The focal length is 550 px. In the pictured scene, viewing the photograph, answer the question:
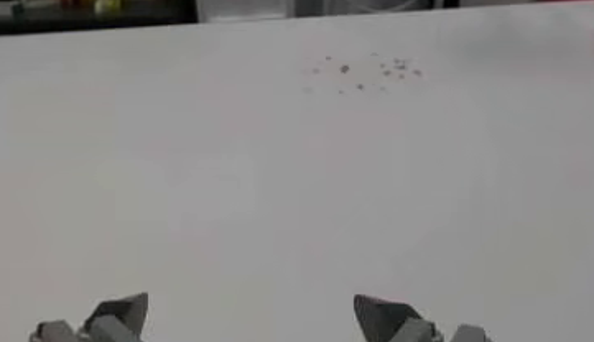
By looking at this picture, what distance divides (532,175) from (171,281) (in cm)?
26.0

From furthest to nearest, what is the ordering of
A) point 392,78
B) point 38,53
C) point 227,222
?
1. point 38,53
2. point 392,78
3. point 227,222

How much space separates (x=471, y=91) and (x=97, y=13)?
4.950ft

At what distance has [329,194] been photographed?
388 mm

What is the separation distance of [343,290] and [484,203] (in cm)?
12.5

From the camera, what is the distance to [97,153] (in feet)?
1.431

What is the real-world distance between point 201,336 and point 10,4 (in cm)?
185.4

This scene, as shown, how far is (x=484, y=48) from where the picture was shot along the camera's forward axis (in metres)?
0.585

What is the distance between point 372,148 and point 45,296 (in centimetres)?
26.1

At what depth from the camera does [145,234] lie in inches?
13.95

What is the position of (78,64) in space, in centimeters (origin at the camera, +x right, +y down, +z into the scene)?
(-24.6, -11.9, 58.8)

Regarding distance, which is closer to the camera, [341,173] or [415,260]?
[415,260]

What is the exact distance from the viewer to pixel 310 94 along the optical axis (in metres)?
0.512

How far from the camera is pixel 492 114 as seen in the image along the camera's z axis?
47.5 centimetres

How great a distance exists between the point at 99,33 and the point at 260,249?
1.479 ft

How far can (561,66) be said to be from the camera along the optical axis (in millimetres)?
543

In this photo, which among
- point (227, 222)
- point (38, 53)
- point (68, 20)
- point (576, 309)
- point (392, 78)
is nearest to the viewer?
point (576, 309)

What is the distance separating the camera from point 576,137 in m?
0.444

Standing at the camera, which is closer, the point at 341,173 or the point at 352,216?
the point at 352,216

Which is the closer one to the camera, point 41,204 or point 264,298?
point 264,298

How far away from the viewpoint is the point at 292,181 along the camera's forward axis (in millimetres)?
402

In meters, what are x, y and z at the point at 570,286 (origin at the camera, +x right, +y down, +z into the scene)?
(0.148, 0.064, 0.318)

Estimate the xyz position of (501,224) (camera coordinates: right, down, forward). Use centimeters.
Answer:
(12.7, 3.4, 36.1)
